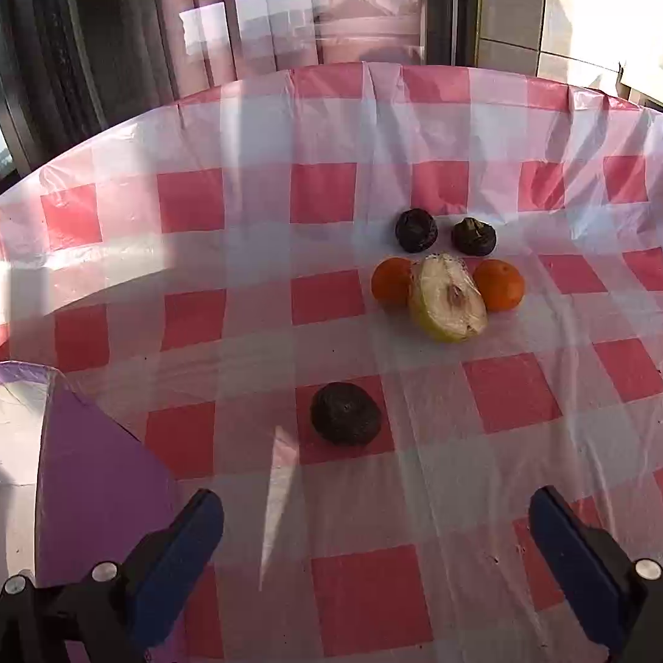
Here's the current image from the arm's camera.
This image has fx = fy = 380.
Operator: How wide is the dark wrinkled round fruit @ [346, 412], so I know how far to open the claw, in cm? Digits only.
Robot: 4.1
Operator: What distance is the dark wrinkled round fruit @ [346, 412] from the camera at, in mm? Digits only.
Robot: 201
